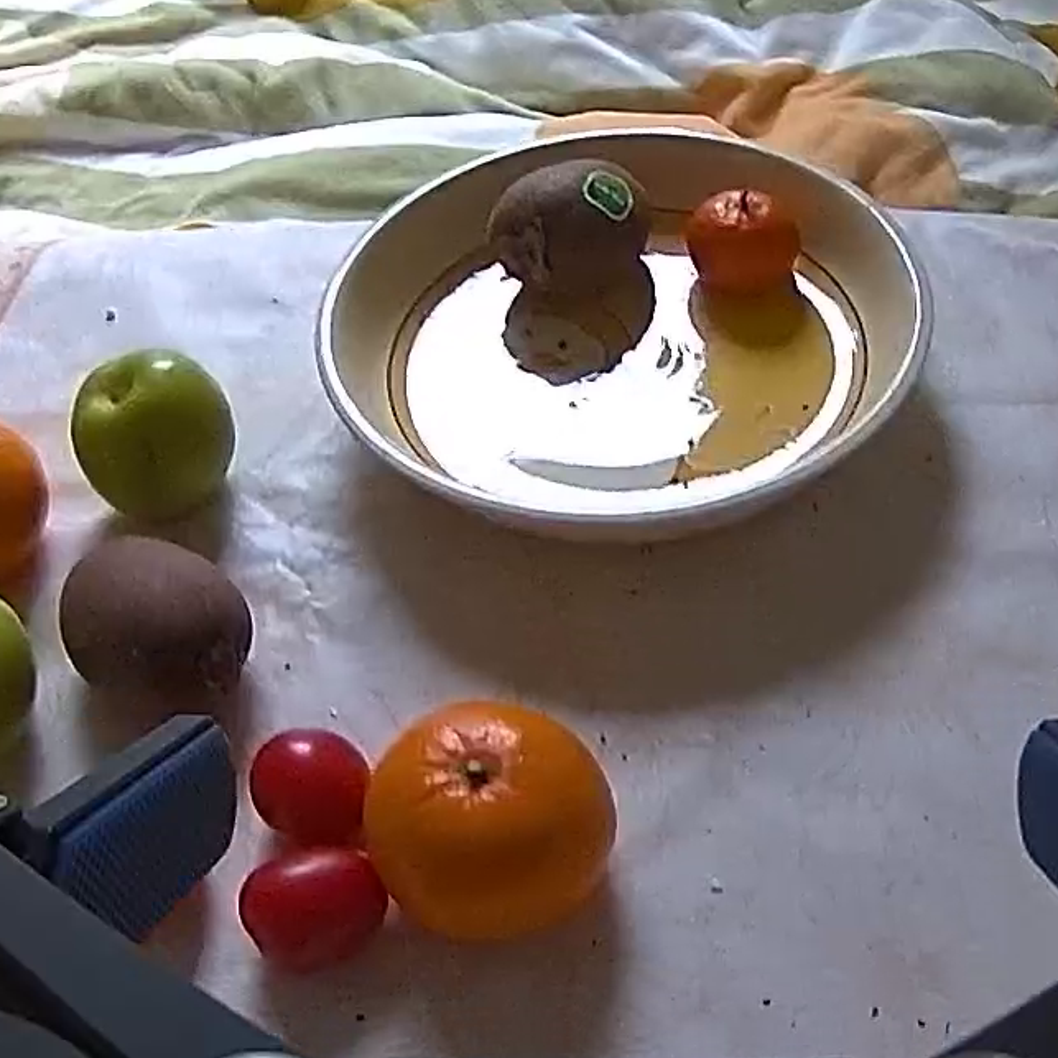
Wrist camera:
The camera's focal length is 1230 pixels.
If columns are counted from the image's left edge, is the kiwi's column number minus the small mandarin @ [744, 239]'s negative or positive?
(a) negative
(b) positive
a
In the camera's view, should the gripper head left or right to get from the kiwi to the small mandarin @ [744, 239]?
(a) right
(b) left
a
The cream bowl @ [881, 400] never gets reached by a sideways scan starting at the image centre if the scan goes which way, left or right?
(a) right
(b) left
b
